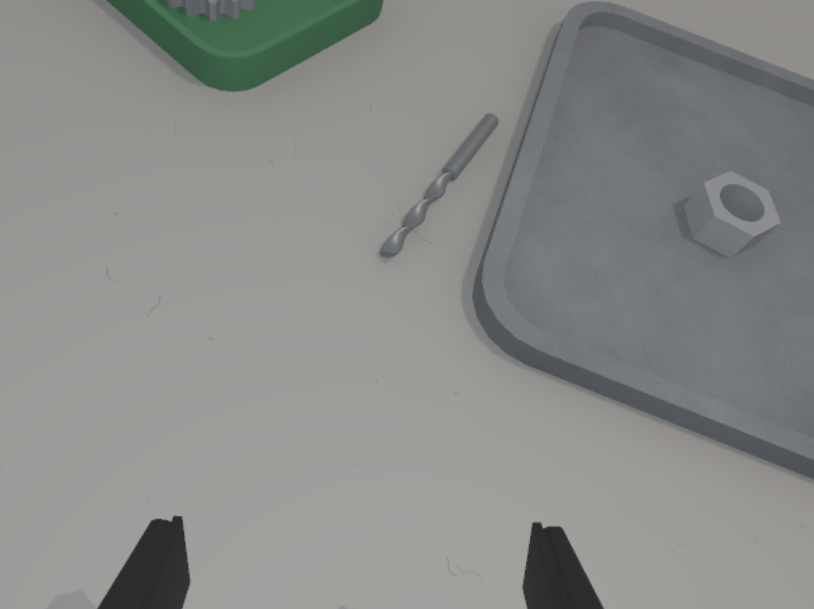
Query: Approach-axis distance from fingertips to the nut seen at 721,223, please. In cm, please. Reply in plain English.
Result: Depth-wise, along the approach, the nut seen at 721,223 lies in front of the fingers by 13.4 cm.
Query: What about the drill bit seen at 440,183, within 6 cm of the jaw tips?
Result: no
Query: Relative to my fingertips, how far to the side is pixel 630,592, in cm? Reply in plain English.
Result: I need to move sideways to line up with pixel 630,592, and the move is 7.1 cm right.
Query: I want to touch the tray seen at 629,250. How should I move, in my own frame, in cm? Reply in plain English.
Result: The TCP reaches the tray seen at 629,250 after a tool-frame translation of 9.1 cm right, 0.9 cm up and 13.2 cm forward.
